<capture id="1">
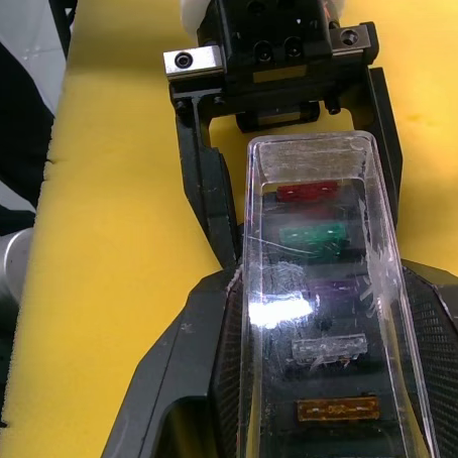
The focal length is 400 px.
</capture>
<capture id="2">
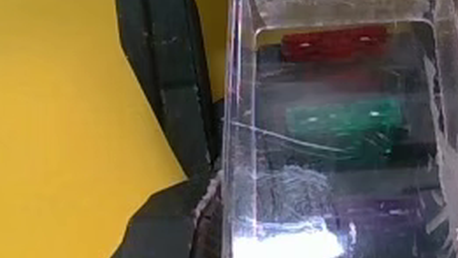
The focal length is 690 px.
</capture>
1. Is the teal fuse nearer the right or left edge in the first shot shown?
right
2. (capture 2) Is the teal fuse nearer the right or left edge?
right
